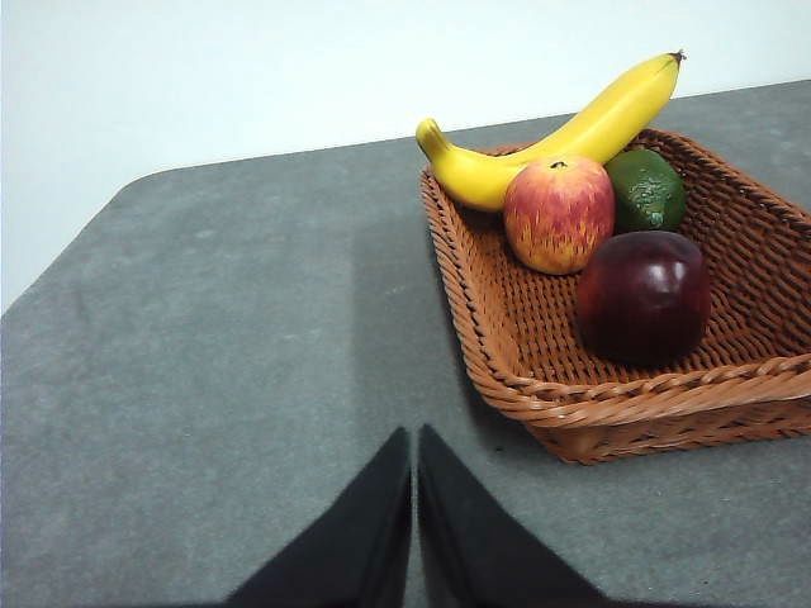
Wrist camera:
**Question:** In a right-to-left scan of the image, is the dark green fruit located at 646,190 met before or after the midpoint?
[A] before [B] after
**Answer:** A

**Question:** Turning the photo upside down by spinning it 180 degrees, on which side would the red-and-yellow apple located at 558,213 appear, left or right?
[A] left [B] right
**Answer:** A

